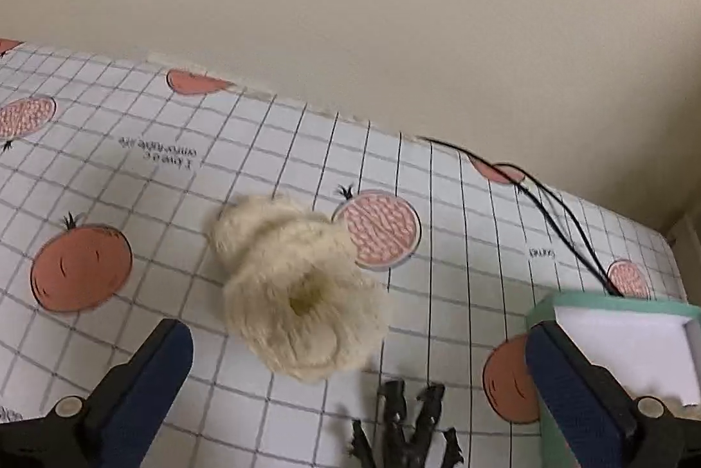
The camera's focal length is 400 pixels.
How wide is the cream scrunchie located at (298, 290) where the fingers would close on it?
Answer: 0.080 metres
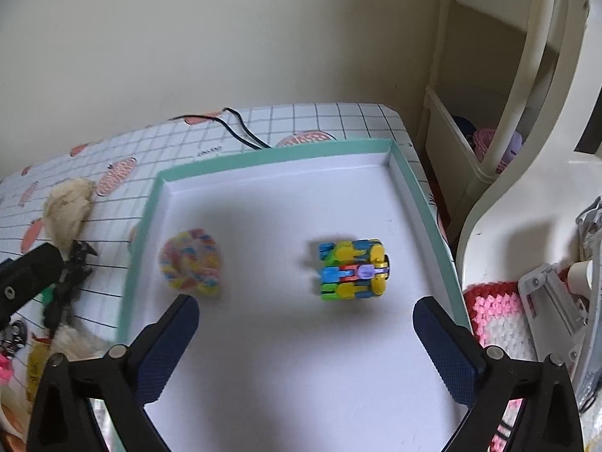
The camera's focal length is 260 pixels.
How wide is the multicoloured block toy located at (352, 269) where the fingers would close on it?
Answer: 0.042 metres
